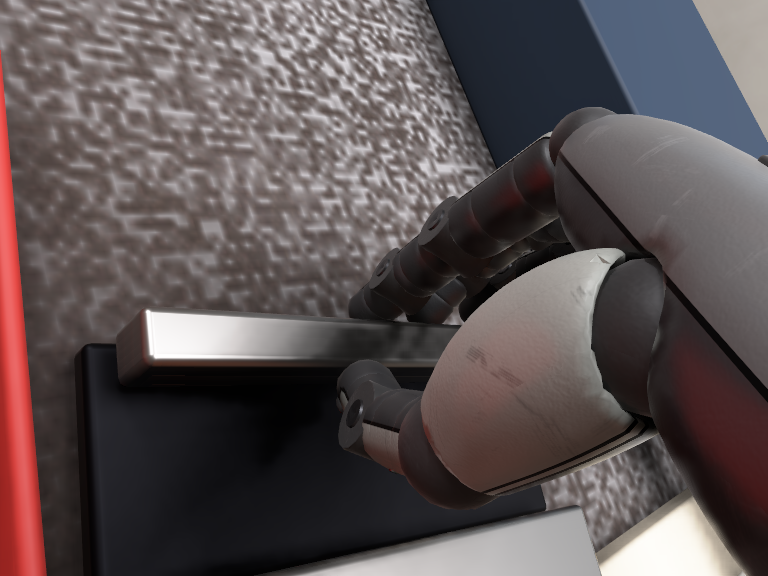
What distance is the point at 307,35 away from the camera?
23.1 centimetres

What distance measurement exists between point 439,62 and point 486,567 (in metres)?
0.20

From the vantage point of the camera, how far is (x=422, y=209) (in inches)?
9.16

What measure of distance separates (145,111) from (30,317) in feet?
0.21

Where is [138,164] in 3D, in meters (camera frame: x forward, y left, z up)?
(0.167, 0.061, 0.031)

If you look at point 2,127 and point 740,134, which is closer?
point 2,127

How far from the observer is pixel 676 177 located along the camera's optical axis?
8.2 cm

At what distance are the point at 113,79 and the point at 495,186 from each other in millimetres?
106

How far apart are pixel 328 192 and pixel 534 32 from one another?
0.11 meters

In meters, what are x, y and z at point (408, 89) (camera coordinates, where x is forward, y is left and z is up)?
(0.257, -0.009, 0.076)

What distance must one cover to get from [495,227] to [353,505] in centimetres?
7.4

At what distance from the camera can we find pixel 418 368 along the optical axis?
0.17m

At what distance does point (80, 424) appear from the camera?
130 millimetres

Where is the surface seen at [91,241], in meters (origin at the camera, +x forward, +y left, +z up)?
(0.151, 0.066, 0.010)

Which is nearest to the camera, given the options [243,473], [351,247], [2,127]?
[2,127]

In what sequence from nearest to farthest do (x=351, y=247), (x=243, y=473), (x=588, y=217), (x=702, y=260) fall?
1. (x=702, y=260)
2. (x=588, y=217)
3. (x=243, y=473)
4. (x=351, y=247)

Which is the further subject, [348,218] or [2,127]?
[348,218]

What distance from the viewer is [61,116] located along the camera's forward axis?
159 mm

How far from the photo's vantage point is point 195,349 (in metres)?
0.13

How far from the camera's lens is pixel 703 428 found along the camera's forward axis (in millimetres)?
62

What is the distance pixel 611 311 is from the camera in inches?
2.97

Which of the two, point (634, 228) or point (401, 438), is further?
point (401, 438)
